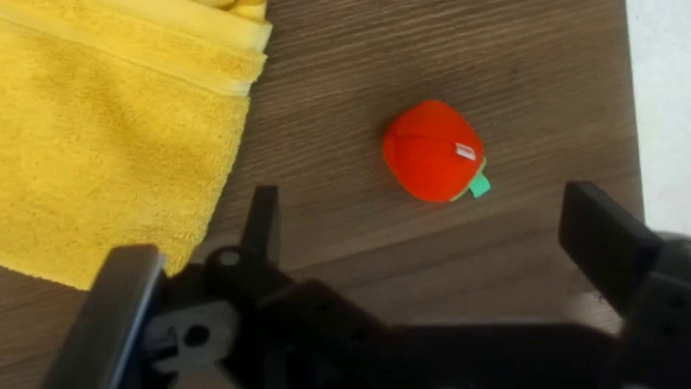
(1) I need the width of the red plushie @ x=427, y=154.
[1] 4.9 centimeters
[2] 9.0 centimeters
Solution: 1
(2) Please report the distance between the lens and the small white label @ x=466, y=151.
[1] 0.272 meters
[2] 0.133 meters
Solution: 1
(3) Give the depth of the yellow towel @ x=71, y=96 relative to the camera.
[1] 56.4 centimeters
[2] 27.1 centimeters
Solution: 2
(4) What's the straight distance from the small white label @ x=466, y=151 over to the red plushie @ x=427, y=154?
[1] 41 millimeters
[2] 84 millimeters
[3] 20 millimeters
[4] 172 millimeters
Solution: 3
